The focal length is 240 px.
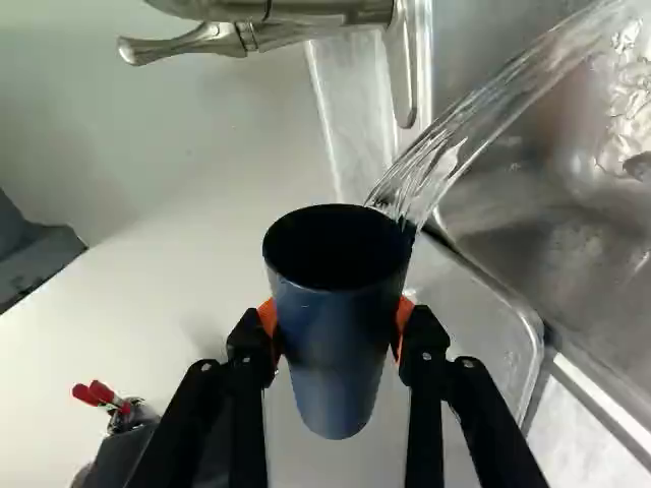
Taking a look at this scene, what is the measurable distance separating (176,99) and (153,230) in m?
0.211

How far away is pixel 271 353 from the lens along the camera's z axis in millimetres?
134

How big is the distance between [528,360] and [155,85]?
523 millimetres

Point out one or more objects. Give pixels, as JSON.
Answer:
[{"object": "running water", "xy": [462, 131]}, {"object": "cup", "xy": [336, 370]}]

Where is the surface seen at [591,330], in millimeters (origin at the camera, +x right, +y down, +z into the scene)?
(183, 56, 169)

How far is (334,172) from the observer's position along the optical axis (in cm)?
41.2

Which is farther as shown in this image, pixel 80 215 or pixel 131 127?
pixel 80 215

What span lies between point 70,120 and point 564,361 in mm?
614

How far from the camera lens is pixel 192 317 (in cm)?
51.1

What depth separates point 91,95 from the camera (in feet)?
1.020

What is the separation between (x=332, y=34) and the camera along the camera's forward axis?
26.0cm

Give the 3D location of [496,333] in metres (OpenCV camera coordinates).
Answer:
(0.170, 0.085, 0.254)

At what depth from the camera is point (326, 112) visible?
0.364 m

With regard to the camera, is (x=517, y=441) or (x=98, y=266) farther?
(x=98, y=266)

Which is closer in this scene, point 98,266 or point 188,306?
point 98,266

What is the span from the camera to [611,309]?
7.00 inches

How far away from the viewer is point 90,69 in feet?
0.980

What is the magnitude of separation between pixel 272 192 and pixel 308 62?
19.7cm
